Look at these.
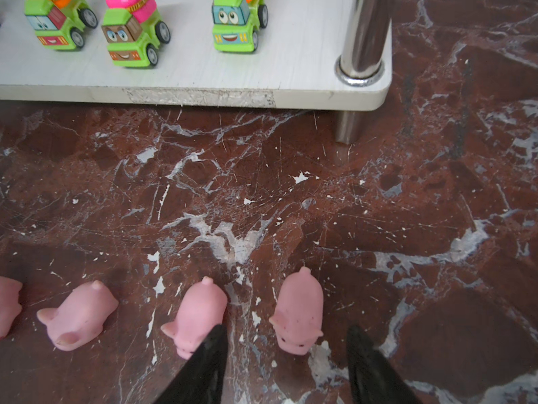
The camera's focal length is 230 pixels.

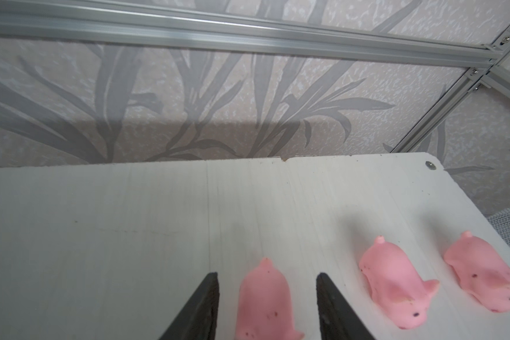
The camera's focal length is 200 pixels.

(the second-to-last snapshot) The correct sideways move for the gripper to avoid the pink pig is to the right.
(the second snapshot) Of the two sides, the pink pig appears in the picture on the right.
